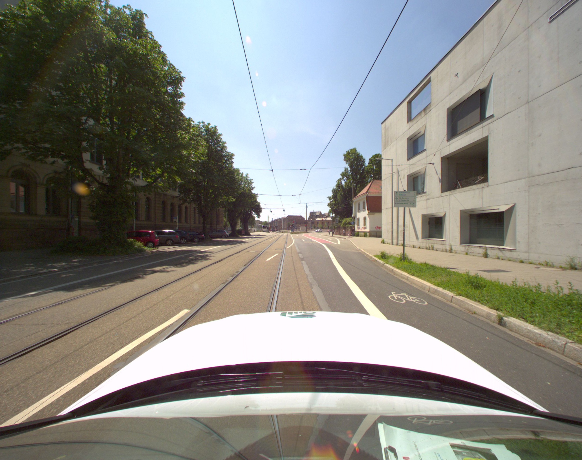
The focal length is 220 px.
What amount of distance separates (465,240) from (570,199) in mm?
5527

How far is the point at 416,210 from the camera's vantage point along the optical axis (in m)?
18.0

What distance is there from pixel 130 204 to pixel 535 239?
22179 mm

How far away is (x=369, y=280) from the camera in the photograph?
678 centimetres

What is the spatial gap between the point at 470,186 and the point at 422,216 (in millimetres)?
4825

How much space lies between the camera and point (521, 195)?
9.82 metres

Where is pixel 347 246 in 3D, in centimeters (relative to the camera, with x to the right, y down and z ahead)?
(524, 178, 2165)

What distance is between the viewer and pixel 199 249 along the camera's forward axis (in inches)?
640

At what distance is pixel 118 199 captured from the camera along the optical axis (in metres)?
14.1

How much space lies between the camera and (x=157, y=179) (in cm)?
1695

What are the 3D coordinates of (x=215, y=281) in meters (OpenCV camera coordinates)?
(-2.27, 1.49, 6.20)

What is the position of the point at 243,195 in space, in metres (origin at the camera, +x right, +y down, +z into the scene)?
(-10.59, -6.64, 44.48)

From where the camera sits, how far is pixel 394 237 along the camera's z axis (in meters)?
21.8

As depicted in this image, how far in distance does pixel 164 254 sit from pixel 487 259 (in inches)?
689

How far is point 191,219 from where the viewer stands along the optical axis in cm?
3846

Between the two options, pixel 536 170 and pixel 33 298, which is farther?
pixel 536 170

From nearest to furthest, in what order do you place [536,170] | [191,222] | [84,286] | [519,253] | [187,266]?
[84,286]
[187,266]
[536,170]
[519,253]
[191,222]

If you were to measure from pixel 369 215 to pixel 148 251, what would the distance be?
111 feet

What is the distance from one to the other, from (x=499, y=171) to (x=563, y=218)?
3550mm

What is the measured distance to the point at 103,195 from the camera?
13488 millimetres

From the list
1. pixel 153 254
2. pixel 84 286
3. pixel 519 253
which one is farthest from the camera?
pixel 153 254

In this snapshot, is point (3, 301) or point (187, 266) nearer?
point (3, 301)
